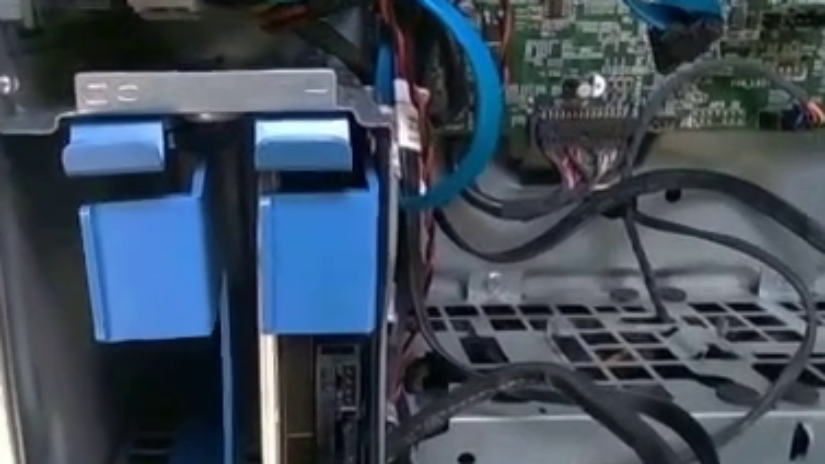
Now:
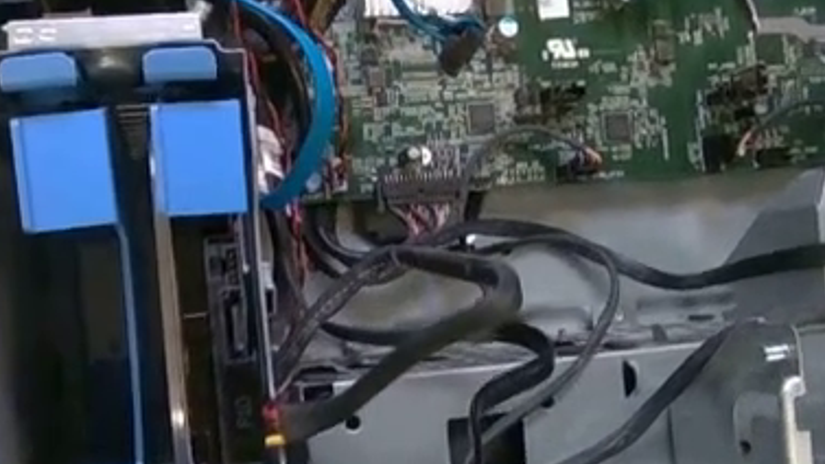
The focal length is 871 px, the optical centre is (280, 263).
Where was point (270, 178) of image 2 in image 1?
[404, 158]
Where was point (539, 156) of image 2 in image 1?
[742, 95]
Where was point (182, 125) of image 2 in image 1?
[301, 224]
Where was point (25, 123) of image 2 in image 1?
[98, 212]
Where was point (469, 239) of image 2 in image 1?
[635, 201]
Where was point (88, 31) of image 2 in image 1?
[181, 89]
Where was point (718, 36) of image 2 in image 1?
out of view
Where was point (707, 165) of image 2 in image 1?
out of view
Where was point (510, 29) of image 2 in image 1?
out of view
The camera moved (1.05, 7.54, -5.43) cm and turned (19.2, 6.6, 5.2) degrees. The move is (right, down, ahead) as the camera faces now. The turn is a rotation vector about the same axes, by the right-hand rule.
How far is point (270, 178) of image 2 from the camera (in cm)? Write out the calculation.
Match in image 1: (404, 158)
Lens distortion: small
Without the rotation = (404, 158) rotated by (-19.2, -6.6, -5.2) degrees = (306, 446)
Parallax in y = 446 − 178 = 268 px
Pixels from centre = 446 − 263 = 183 px
Depth = (focal length × move down − pixels from centre × move ahead) / parallax = (871 × 7.54 − 183 × (-5.43)) / 268 = (6567.34 − (-993.69)) / 268 = 7561.03 / 268 = 28.2 cm
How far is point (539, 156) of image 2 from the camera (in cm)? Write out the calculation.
Match in image 1: (742, 95)
Lens distortion: small
Without the rotation = (742, 95) rotated by (-19.2, -6.6, -5.2) degrees = (611, 356)
Parallax in y = 356 − 156 = 200 px
Pixels from centre = 356 − 263 = 93 px
Depth = (focal length × move down − pixels from centre × move ahead) / parallax = (871 × 7.54 − 93 × (-5.43)) / 200 = (6567.34 − (-504.99)) / 200 = 7072.33 / 200 = 35.4 cm
